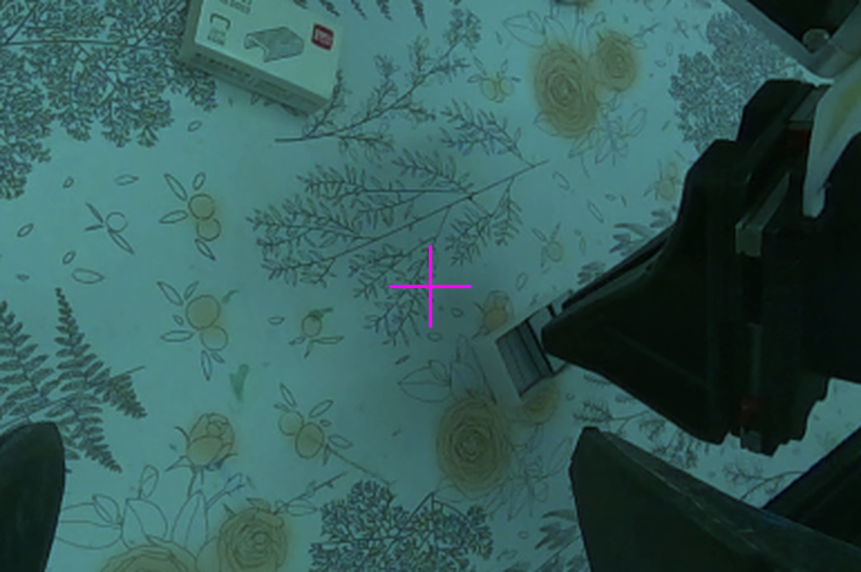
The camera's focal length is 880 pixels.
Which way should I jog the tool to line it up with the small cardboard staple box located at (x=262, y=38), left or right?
Left

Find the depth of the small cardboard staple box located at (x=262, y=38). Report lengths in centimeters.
Approx. 30.4 cm

